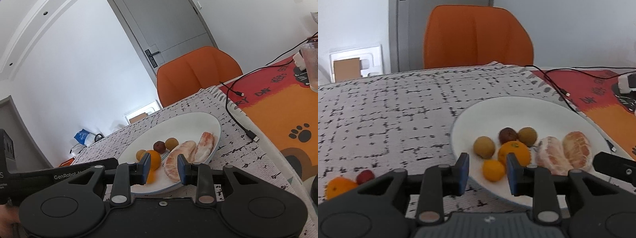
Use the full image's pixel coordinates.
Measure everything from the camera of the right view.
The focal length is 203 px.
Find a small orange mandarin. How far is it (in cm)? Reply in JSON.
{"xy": [493, 170], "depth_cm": 20.7}
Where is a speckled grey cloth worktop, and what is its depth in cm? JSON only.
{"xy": [363, 119], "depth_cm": 28.1}
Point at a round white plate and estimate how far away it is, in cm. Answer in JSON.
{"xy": [526, 110], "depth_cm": 31.4}
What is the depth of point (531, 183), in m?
0.097
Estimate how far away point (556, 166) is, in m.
0.218
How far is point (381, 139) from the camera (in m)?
0.249
